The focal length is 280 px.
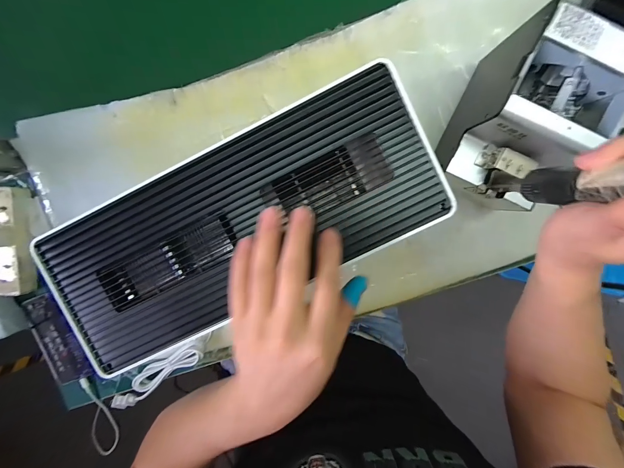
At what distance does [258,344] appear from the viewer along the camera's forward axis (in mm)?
189

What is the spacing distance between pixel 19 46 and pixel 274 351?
800 millimetres

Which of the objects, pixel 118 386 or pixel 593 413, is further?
pixel 118 386

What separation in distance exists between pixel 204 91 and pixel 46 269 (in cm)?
31.2

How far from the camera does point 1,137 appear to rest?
0.477 meters

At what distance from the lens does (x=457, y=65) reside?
0.411m

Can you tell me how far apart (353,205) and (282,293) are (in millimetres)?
94

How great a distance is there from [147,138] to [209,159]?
1.069ft

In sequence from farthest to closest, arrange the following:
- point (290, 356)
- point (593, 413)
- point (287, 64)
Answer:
1. point (287, 64)
2. point (593, 413)
3. point (290, 356)

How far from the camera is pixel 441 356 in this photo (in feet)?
2.308

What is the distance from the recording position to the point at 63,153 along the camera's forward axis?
1.538ft

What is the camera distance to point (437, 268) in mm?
452

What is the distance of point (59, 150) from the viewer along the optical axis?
0.464m

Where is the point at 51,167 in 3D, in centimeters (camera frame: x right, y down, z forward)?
(-43.7, -11.1, 46.5)

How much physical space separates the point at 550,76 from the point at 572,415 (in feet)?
1.228

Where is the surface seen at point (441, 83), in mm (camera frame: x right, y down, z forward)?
(191, -223, 411)

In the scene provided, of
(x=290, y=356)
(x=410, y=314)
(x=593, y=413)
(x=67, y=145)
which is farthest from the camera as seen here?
(x=410, y=314)

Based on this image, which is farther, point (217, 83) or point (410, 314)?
point (410, 314)

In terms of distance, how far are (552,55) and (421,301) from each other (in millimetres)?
562

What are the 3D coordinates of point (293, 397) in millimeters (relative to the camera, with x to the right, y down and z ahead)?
(-14, 122, 206)

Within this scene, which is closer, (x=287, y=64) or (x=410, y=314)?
(x=287, y=64)

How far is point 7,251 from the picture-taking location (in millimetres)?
448

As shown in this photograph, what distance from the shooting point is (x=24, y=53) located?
554 millimetres
